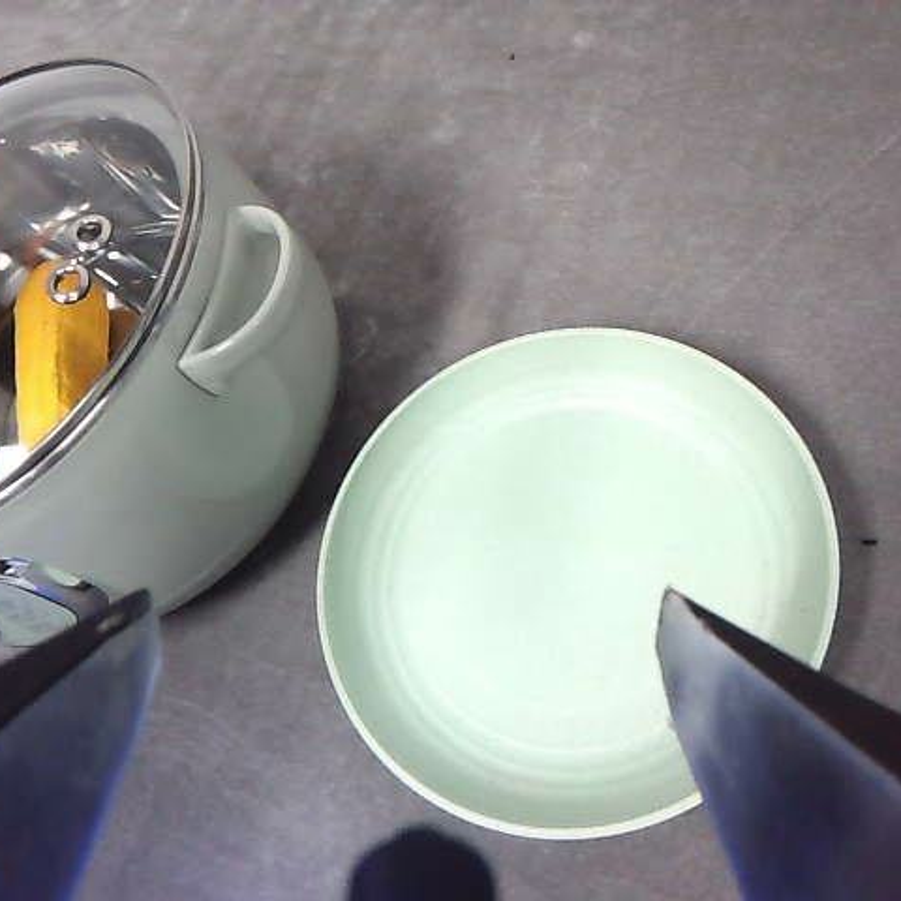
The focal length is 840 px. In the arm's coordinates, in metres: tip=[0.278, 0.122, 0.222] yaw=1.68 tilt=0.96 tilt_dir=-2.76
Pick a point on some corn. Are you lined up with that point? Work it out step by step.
Corn: at (59, 344)
Going straight down, the gripper lands at: (601, 803)
Offset right in the picture ≈ -0.207 m
Offset up in the picture ≈ 0.186 m
Picture right, in the arm's axes = (cos(yaw), sin(yaw)) = (cos(1.68), sin(1.68)) = (-0.109, 0.994)
Picture up, in the arm's axes = (-sin(yaw), cos(yaw)) = (-0.994, -0.109)
Move = offset right × picture right + offset up × picture up = -0.207 × (-0.109, 0.994) + 0.186 × (-0.994, -0.109) = (-0.162, -0.226) m
New position = tip + move = (0.278, 0.122) + (-0.162, -0.226) = (0.116, -0.104) m
Distance to move = √((-0.162)² + (-0.226)²) = 0.278 m
Lined up (within 0.02 m)? 0.278 ≥ 0.02, so no
